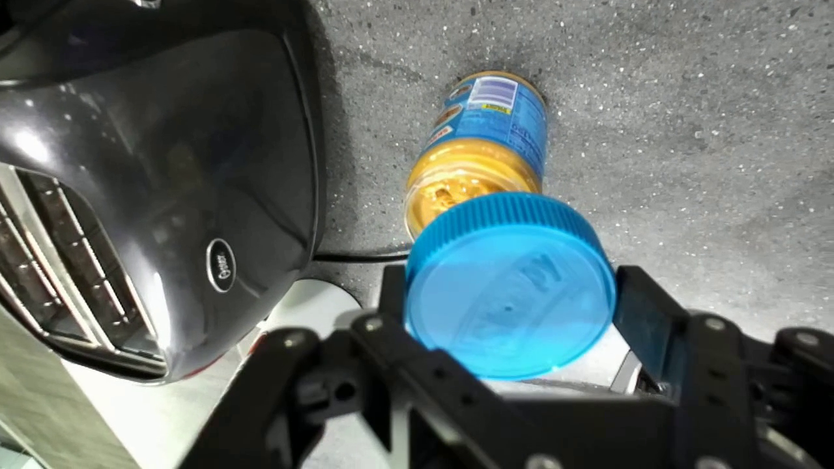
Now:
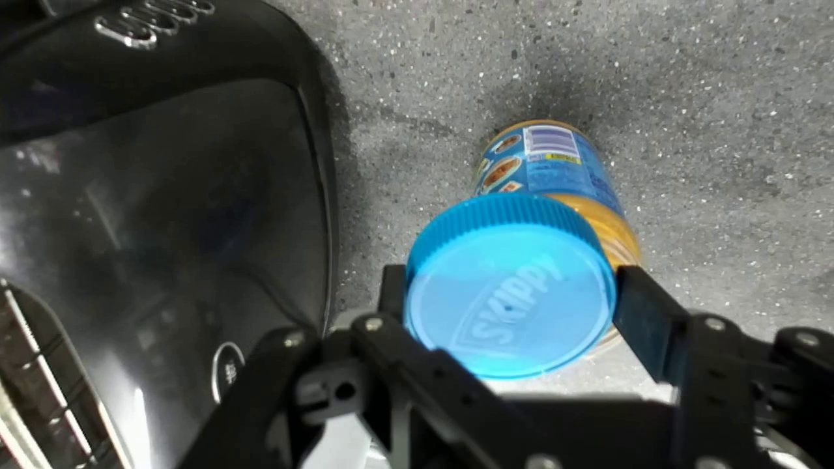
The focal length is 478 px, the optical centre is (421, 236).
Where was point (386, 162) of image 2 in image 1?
[366, 102]
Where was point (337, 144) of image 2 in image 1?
[325, 83]
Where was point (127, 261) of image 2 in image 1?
[141, 172]
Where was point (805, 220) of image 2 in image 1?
[729, 173]
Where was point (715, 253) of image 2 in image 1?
[650, 198]
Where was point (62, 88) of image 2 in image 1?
[91, 41]
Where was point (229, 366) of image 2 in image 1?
[220, 256]
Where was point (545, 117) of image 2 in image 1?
[500, 69]
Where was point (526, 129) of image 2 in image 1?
[479, 79]
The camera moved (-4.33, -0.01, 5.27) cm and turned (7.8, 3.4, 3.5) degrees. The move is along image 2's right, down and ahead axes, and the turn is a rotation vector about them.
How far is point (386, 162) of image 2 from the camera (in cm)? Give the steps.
Match in image 1: (366, 102)
Lens distortion: small
With the camera's turn undone = (366, 102) rotated by (-7.8, -3.4, -3.5) degrees = (333, 173)
Shift in x = 333 − 386 = -53 px
Pixels from centre = 333 − 421 = -88 px
Depth = (focal length × move right − pixels from centre × move ahead) / shift = (478 × (-4.33) − (-88) × 5.27) / (-53) = (-2069.74 − (-463.76)) / (-53) = -1605.98 / (-53) = 30.3 cm
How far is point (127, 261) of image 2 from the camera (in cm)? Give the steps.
Match in image 1: (141, 172)
Lens distortion: small
With the camera's turn undone = (141, 172) rotated by (-7.8, -3.4, -3.5) degrees = (102, 255)
Shift in x = 102 − 127 = -25 px
Pixels from centre = 102 − 421 = -319 px
Depth = (focal length × move right − pixels from centre × move ahead) / shift = (478 × (-4.33) − (-319) × 5.27) / (-25) = (-2069.74 − (-1681.13)) / (-25) = -388.61 / (-25) = 15.5 cm
